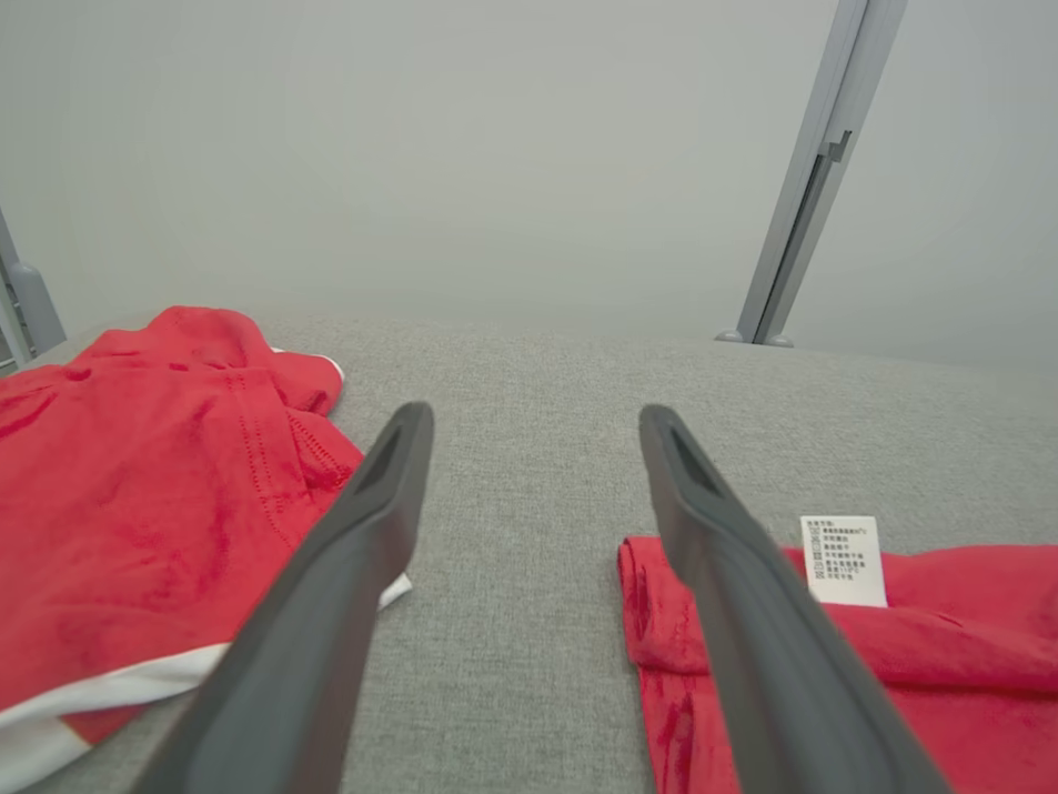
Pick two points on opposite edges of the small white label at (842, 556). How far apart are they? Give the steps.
Actual span ≈ 3.1 cm
Opposite edges: (837, 517), (848, 603)
Span in pixels = √((848 - 837)² + (603 - 517)²) = 87 px
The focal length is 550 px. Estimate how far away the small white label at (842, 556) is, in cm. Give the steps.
Distance from the camera = focal length × actual span / span in pixels = 550 × 3.1 / 87 = 19.6 cm
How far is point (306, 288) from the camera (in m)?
0.72
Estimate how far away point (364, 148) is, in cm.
62.9
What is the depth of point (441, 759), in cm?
16.3
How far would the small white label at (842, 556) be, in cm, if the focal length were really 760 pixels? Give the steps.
Distance from the camera = focal length × actual span / span in pixels = 760 × 3.1 / 87 = 27.1 cm
